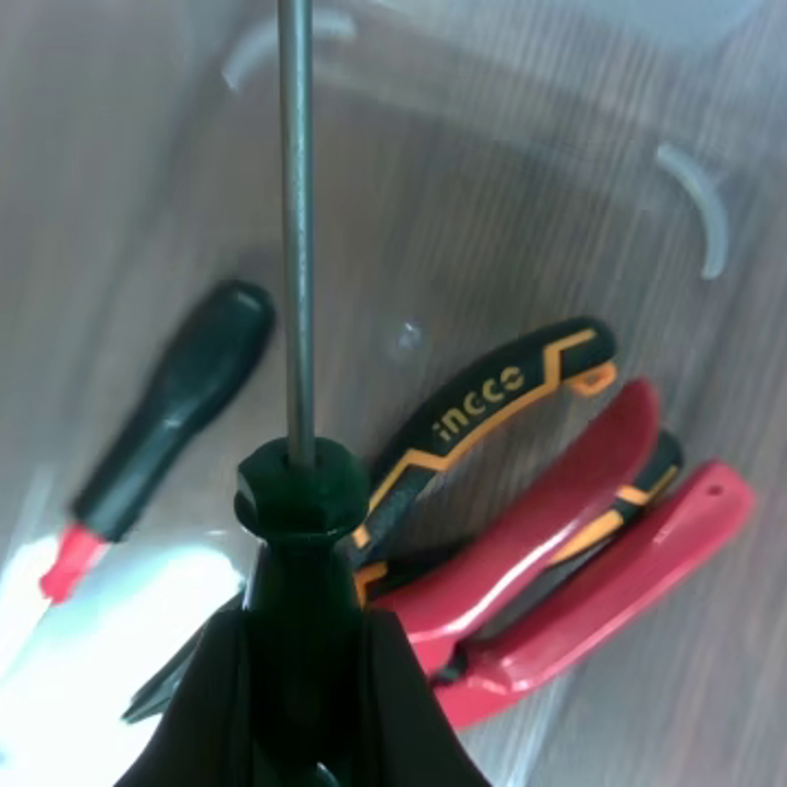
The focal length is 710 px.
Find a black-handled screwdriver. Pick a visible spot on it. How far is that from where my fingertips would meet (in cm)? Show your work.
Where the fingertips would meet: at (301, 647), depth ≈ 9.5 cm
Black-handled screwdriver: at (213, 353), depth ≈ 18.3 cm
Forward = object depth − fingertip depth = 18.3 − 9.5 = 8.8 cm
Right of the fingertips ≈ -2.4 cm
Down from the fingertips ≈ -4.5 cm
Straight-line distance = √(forward² + right² + down²) = √(8.8² + (-2.4)² + (-4.5)²) = 10.2 cm
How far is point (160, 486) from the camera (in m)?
0.199
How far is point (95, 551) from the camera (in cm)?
18.8
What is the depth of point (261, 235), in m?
0.194
